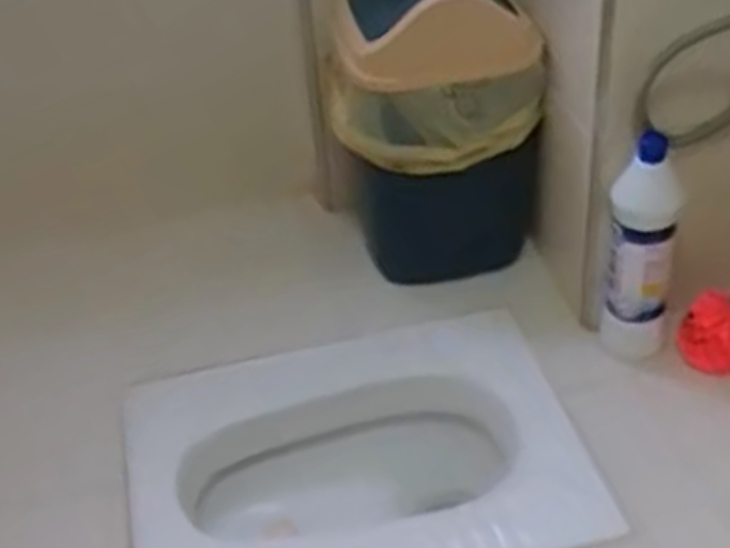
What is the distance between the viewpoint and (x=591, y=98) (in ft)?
3.621

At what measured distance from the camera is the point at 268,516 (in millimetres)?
1225

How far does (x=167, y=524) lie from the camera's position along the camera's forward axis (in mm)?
1132

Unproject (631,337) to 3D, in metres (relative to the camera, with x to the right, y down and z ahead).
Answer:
(0.308, 0.074, 1.236)

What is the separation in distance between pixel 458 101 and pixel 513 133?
93 mm

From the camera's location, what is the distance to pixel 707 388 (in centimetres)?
118.4

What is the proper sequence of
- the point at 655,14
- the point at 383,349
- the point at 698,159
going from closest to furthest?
the point at 655,14, the point at 698,159, the point at 383,349

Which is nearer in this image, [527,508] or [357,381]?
[527,508]

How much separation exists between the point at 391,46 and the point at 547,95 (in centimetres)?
19.8

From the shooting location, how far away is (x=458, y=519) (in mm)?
1090

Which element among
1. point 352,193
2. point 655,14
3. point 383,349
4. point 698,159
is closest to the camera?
point 655,14

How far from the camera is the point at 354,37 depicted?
124.5 cm

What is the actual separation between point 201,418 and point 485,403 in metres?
0.335

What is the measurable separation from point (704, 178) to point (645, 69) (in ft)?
0.587

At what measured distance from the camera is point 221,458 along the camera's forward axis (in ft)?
3.924

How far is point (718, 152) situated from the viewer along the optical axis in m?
1.141

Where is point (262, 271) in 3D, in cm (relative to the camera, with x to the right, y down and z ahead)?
(-15.6, -0.3, 160.5)

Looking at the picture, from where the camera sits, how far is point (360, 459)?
49.41 inches

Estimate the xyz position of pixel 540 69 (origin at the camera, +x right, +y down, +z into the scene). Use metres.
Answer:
(0.197, -0.229, 1.201)

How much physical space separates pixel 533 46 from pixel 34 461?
2.273ft

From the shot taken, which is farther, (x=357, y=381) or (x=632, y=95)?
(x=357, y=381)

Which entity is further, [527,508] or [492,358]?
[492,358]

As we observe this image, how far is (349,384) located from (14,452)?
38.8 cm
